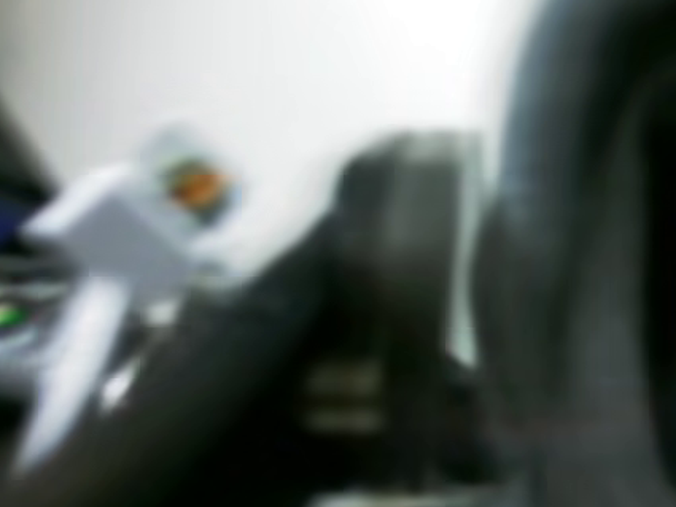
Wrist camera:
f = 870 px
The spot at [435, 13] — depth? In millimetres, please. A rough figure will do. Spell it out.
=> three hundred seventy-four millimetres
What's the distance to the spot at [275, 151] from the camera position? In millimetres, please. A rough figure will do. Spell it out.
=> four hundred twenty-nine millimetres
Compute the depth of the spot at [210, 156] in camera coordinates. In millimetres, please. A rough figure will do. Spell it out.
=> four hundred seventy-two millimetres
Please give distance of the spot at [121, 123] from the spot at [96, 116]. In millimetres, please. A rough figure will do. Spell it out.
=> thirty-seven millimetres
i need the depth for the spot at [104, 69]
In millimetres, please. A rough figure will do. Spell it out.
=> six hundred ten millimetres
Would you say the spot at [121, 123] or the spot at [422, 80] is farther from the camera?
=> the spot at [121, 123]
